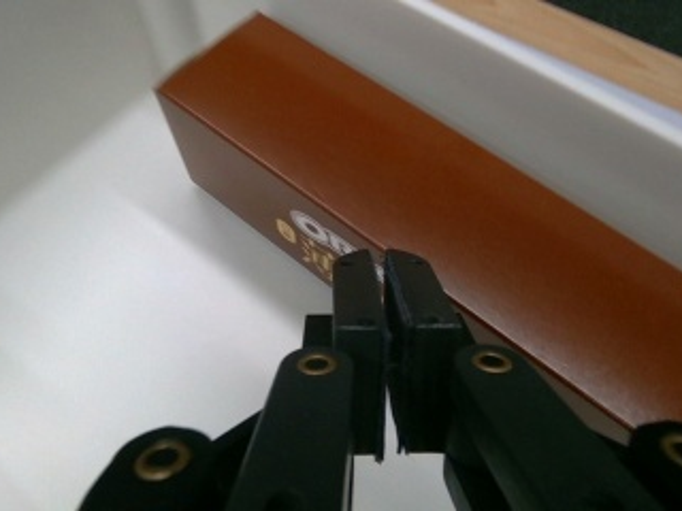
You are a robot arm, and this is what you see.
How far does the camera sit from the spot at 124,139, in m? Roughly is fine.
around 0.21 metres
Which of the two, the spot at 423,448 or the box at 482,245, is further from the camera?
the box at 482,245
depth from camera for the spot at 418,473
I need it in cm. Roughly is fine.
around 16 centimetres
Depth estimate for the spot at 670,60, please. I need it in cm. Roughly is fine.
around 27 centimetres
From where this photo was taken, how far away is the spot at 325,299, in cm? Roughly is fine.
around 18 centimetres
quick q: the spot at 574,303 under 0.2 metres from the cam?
yes
